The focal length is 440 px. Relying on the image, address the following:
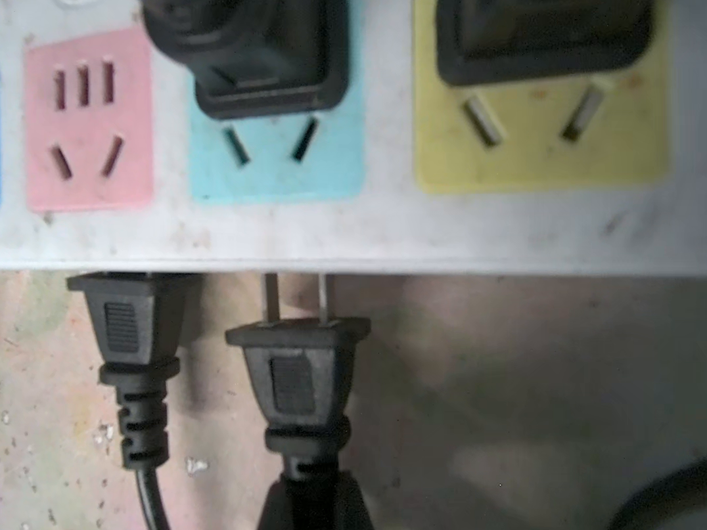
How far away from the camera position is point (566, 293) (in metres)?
0.097

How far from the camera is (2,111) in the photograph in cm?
8.6

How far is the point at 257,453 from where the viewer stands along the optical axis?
11.4 centimetres

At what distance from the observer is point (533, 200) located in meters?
0.071

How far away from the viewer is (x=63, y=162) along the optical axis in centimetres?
8.6

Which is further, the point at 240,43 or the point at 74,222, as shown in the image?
the point at 74,222

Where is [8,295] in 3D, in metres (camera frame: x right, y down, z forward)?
(-0.111, 0.009, 0.130)

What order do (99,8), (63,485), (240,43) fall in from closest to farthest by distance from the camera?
(240,43) → (99,8) → (63,485)

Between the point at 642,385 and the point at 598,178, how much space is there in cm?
4.7

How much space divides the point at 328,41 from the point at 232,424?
3.53 inches

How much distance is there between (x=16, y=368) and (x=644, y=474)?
16.8cm

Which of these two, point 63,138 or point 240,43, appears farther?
point 63,138

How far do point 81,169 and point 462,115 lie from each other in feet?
0.242

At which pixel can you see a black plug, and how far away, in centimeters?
(297, 355), 8.7 centimeters

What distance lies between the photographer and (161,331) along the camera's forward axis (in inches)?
3.87

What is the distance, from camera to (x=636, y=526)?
97mm

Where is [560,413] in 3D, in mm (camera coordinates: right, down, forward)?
(42, 28, 99)

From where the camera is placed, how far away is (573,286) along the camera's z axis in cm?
9.7
